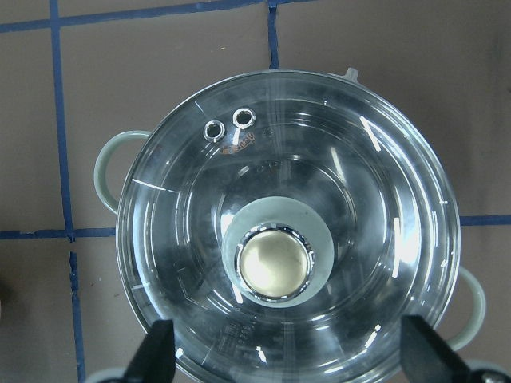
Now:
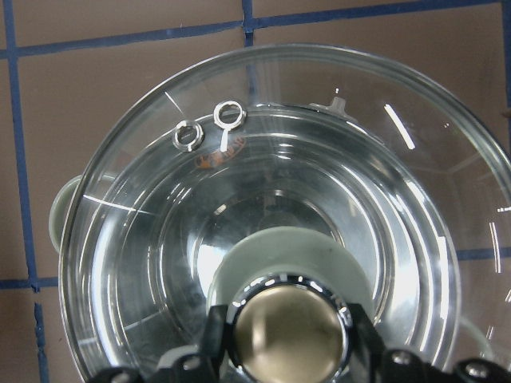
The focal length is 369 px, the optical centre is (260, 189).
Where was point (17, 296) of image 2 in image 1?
[54, 245]
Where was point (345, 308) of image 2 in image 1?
moved
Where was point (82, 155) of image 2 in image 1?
[116, 119]
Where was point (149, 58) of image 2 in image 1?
[180, 30]
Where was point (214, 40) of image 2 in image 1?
[240, 14]
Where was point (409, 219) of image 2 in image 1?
[411, 172]
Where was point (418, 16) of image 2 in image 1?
out of view
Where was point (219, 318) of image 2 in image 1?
moved
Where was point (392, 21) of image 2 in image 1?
out of view
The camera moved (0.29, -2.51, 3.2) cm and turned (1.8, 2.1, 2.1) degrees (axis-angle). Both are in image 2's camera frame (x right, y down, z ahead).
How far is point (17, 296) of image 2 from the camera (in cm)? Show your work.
In image 1: (54, 245)
Lens distortion: small
With the camera's turn undone = (54, 245) rotated by (-1.8, -2.1, -2.1) degrees = (37, 266)
Disparity in y = 266 - 296 = -30 px
Pixels from centre = 266 - 189 = 77 px
Depth = (focal length * move down - pixels from centre * move ahead) / disparity = (369 * (-2.51) - 77 * 3.2) / (-30) = (-926.19 - 246.4) / (-30) = -1172.59 / (-30) = 39.1 cm
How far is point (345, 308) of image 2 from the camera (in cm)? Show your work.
In image 1: it moved, so can't triangulate
Estimated depth ~ 13.0 cm
